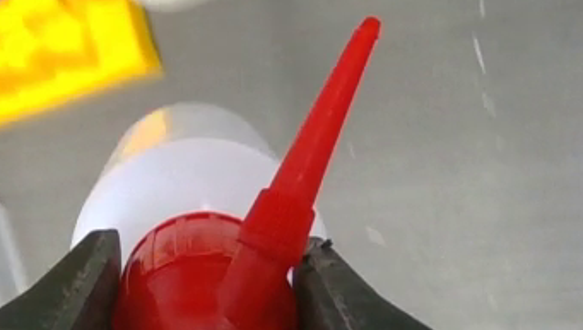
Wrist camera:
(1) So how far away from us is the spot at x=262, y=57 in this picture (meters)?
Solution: 0.434 m
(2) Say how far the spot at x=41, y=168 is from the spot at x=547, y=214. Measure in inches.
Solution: 12.3 in
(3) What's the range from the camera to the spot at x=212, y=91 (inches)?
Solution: 17.5 in
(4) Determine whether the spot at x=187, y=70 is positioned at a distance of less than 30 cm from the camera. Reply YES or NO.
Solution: NO
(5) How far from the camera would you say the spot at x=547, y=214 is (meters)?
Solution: 0.402 m
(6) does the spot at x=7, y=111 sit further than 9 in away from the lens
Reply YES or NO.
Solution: YES
